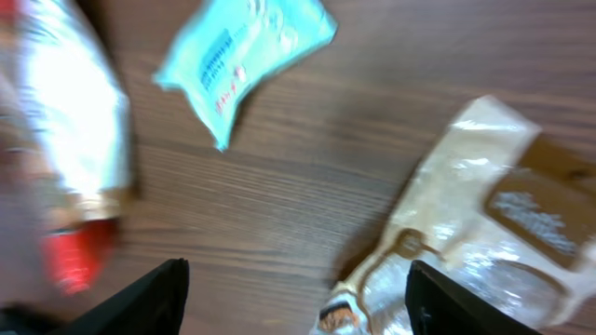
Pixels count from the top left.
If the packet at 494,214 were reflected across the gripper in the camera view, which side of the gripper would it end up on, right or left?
left
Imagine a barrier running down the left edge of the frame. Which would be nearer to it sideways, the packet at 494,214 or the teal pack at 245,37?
the teal pack
